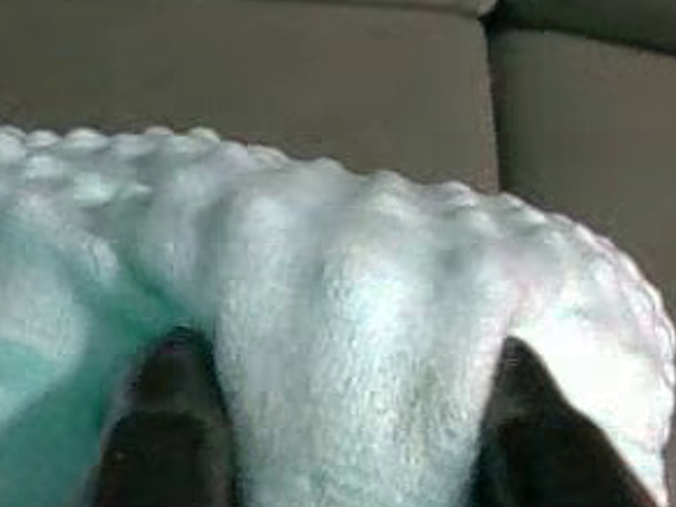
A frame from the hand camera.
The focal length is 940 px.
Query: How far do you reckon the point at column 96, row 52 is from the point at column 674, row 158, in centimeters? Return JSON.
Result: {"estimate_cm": 26.5}
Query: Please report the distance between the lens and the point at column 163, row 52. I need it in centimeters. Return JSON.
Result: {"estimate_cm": 42.9}
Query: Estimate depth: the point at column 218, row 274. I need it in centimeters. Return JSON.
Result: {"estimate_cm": 9.8}
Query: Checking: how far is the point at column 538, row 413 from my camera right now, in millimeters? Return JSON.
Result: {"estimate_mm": 79}
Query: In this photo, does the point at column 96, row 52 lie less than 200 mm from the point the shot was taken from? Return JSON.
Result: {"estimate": false}
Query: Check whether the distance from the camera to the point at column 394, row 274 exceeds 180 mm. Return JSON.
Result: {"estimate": false}
